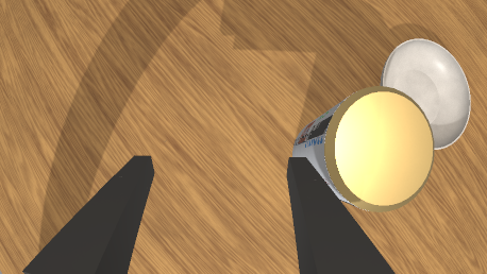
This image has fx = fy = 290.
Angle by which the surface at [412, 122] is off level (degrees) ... 0
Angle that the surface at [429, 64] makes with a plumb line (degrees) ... 56
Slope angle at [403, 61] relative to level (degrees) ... 35
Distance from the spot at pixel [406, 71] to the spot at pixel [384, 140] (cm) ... 17
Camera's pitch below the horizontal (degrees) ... 85
